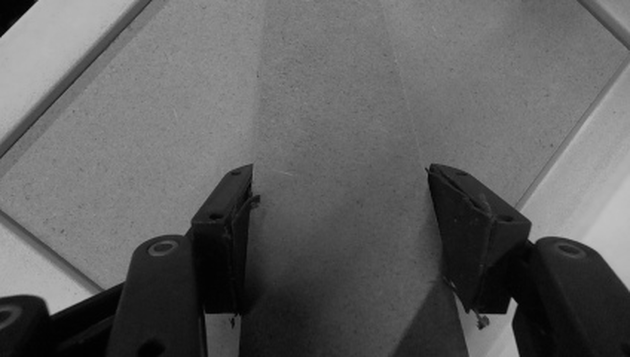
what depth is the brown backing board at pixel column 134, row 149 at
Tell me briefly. It's roughly 151 millimeters from the lens.
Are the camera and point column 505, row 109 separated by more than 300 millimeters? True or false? false
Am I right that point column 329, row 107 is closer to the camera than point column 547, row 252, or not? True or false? false
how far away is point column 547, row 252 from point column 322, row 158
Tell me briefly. Roughly 55 millimeters in a straight line.
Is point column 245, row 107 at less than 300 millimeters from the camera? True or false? true
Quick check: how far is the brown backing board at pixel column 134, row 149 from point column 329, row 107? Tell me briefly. Estimated: 105 millimeters.
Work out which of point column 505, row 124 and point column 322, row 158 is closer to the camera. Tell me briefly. Point column 322, row 158 is closer.
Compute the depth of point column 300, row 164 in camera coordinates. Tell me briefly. It's 88 millimeters away.
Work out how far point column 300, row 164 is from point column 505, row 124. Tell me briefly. They're about 120 millimeters apart.
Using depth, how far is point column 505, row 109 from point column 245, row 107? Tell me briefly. Just about 126 millimeters.
